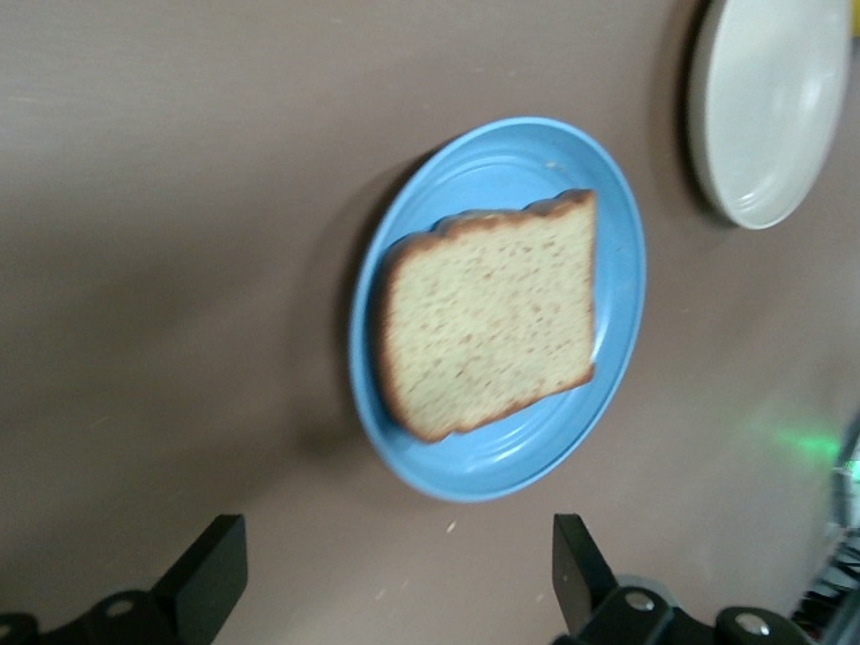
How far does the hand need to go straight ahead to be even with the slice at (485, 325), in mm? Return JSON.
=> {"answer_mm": 103}
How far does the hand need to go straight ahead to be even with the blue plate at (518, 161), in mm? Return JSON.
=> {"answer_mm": 112}
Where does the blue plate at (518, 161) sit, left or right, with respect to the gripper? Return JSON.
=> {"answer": "right"}
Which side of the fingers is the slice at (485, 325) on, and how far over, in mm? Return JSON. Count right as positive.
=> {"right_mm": 36}
